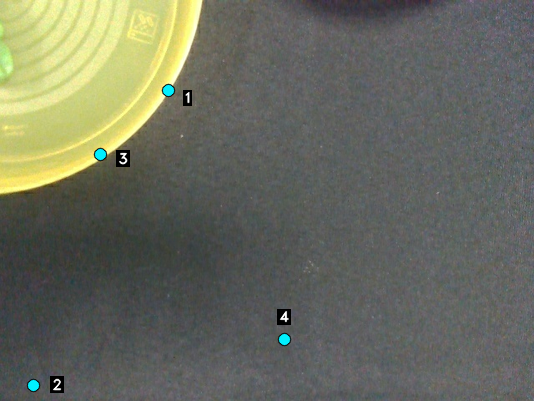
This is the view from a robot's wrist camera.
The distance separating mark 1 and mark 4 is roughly 11.9 cm.
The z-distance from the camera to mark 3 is 21.4 cm.
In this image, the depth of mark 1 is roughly 21.0 cm.
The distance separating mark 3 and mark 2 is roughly 10.9 cm.
